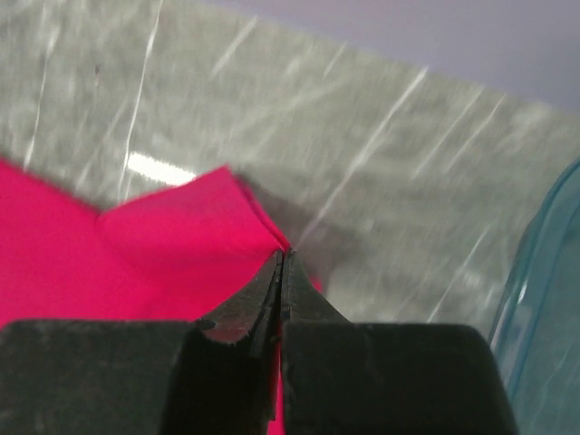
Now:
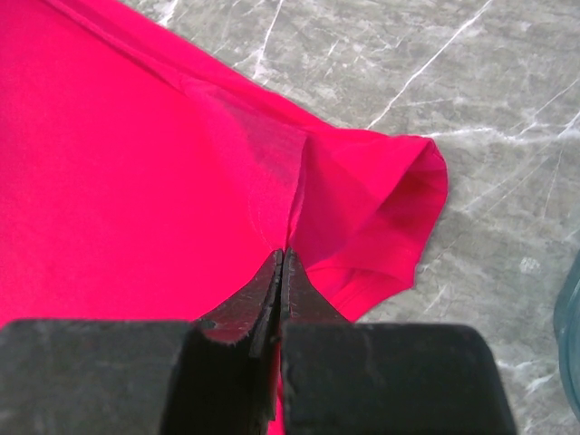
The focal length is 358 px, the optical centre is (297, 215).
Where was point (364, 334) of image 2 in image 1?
on the gripper
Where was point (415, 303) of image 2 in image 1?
out of view
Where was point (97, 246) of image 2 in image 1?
out of view
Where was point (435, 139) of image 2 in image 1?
hidden
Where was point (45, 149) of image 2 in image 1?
out of view
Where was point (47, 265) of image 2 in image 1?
out of view
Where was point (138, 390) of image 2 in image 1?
on the gripper
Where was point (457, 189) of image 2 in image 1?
hidden
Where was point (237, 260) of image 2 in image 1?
out of view
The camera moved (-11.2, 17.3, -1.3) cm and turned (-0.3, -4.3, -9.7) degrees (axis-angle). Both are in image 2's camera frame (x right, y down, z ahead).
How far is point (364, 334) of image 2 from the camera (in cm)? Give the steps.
Same point in image 1: it moves with the camera, so can't triangulate
Estimated depth ≈ 3.3 cm
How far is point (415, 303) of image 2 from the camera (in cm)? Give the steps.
Same point in image 1: out of view, so can't triangulate
Estimated depth ≈ 29.2 cm
